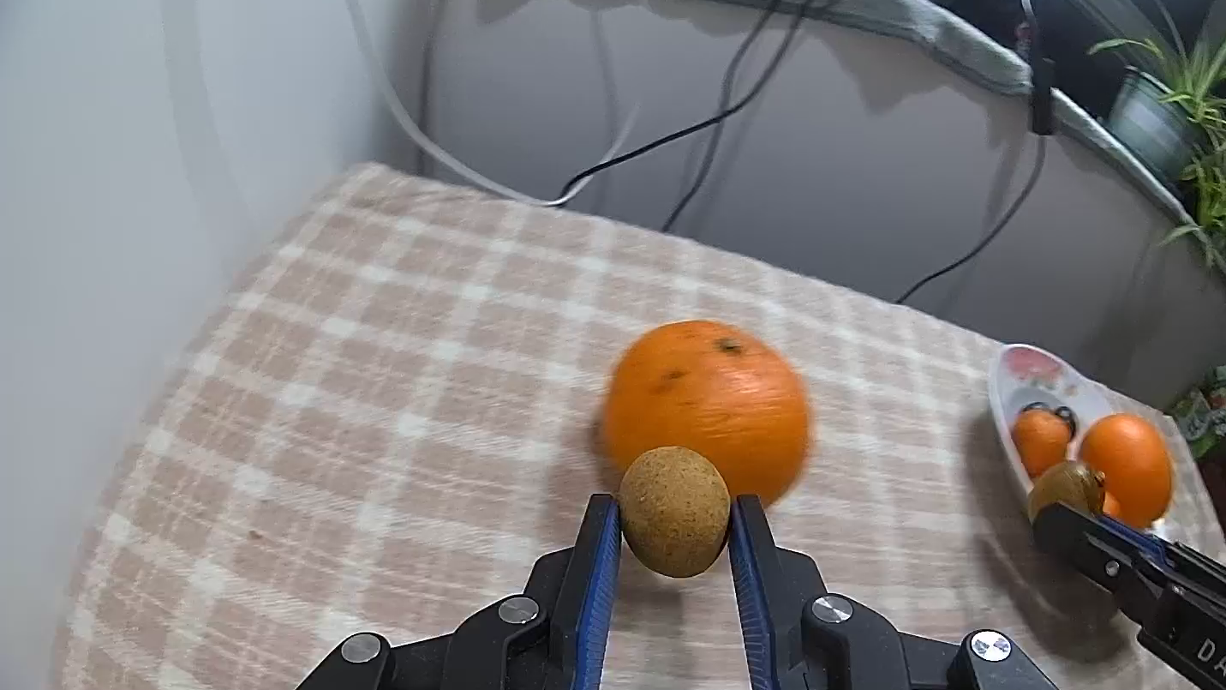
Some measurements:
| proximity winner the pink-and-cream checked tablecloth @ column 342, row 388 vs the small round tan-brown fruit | small round tan-brown fruit |
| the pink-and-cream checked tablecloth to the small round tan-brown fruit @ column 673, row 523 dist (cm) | 14 |
